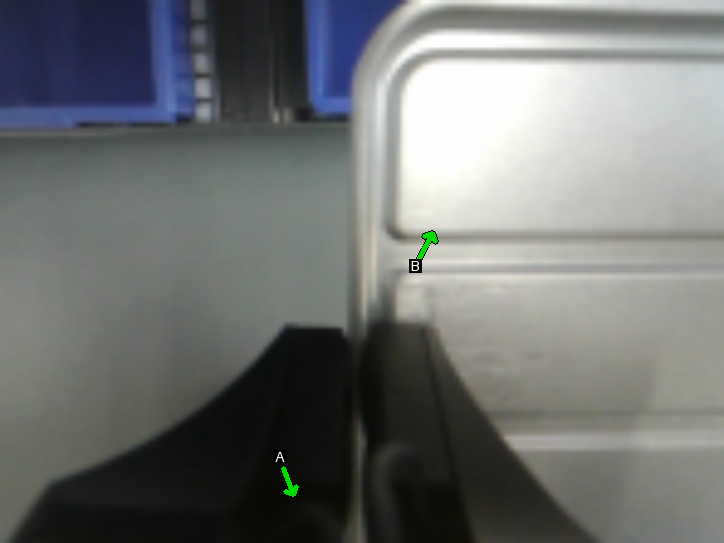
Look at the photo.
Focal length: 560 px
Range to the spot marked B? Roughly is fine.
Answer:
13cm
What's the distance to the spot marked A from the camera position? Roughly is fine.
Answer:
7cm
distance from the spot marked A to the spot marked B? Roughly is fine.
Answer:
7cm
